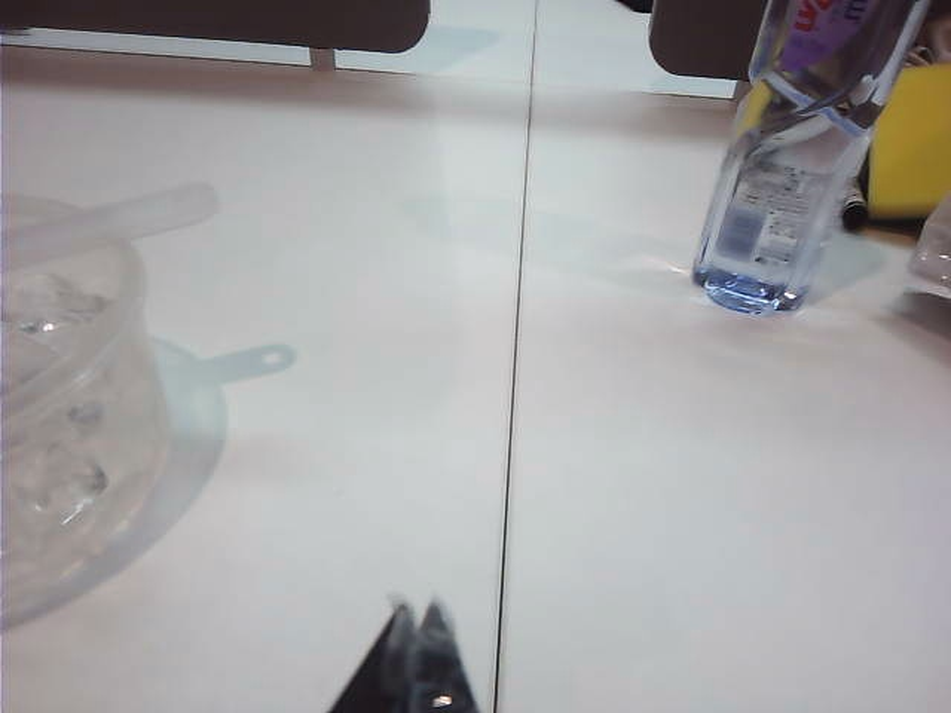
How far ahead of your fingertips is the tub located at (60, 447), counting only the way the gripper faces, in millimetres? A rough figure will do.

About 100 millimeters along the axis.

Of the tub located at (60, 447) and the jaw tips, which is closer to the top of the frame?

The tub located at (60, 447) is closer to the top edge than the jaw tips.

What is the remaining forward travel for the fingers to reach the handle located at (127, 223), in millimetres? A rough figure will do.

Close to 315 millimeters.

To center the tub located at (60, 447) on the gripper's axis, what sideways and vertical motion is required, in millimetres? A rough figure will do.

To center the tub located at (60, 447) on the tool axis, the gripper moves 125 millimeters to the left and 53 millimeters down.

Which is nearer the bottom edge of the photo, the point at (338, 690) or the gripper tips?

The point at (338, 690) is closer to the bottom edge than the gripper tips.

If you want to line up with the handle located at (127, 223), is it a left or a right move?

I'd say left.

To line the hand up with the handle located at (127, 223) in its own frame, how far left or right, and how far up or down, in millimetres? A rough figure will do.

You'd move 208 millimeters to the left and 62 millimeters down.

